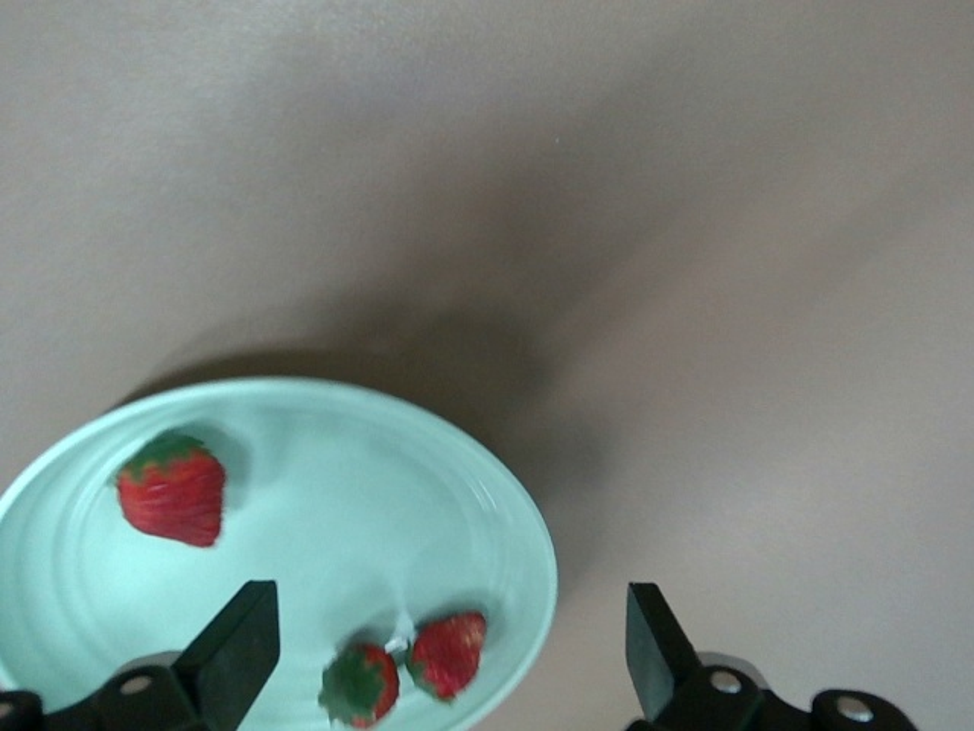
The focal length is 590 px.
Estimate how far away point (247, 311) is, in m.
0.190
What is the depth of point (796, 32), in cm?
18.0
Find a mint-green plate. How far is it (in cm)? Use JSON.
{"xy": [384, 521], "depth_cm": 22.8}
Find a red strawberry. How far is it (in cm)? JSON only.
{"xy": [171, 486], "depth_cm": 18.2}
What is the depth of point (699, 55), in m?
0.179
